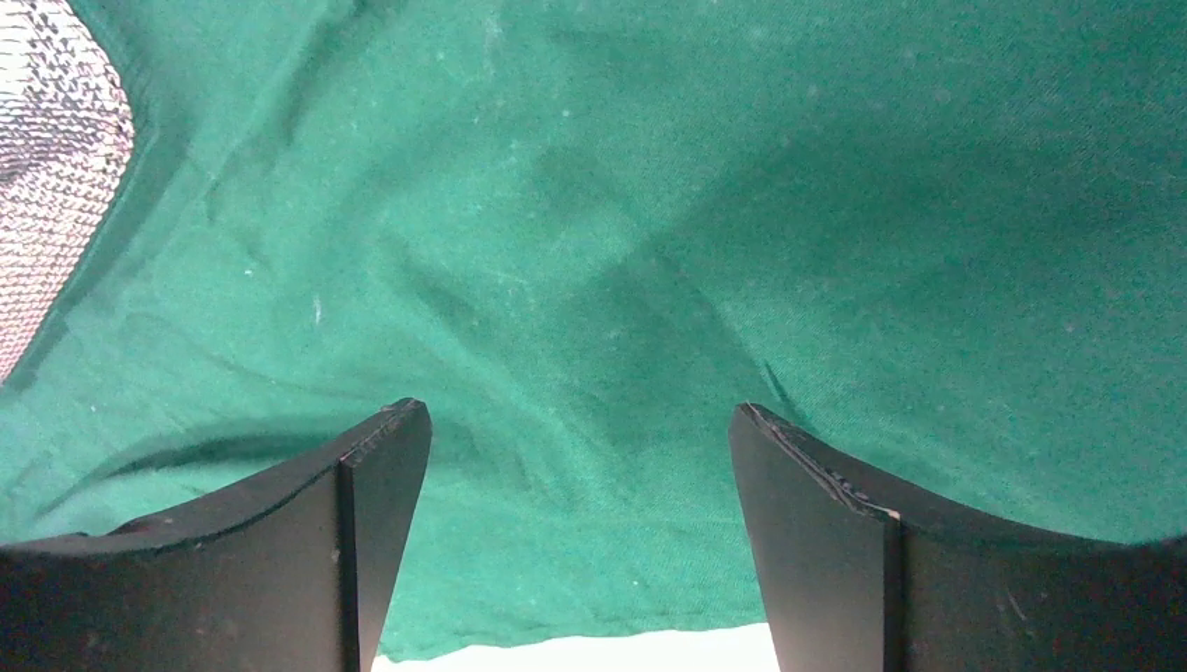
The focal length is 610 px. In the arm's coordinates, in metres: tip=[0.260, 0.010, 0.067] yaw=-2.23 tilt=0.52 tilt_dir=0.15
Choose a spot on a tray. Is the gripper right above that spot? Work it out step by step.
Tray: pixel (56, 154)
Spot straight below the gripper: (646, 309)
Error right in the picture ≈ -0.276 m
Error up in the picture ≈ 0.024 m
Picture right, in the arm's axes = (cos(yaw), sin(yaw)) = (cos(-2.23), sin(-2.23)) = (-0.612, -0.790)
Picture up, in the arm's axes = (-sin(yaw), cos(yaw)) = (0.790, -0.612)
Move = error right × picture right + error up × picture up = -0.276 × (-0.612, -0.790) + 0.024 × (0.790, -0.612) = (0.188, 0.203) m
Goal = tip + move = (0.260, 0.010) + (0.188, 0.203) = (0.448, 0.213) m
Distance to move = √(0.188² + 0.203²) = 0.277 m
Lined up (within 0.02 m)? 0.277 ≥ 0.02, so no
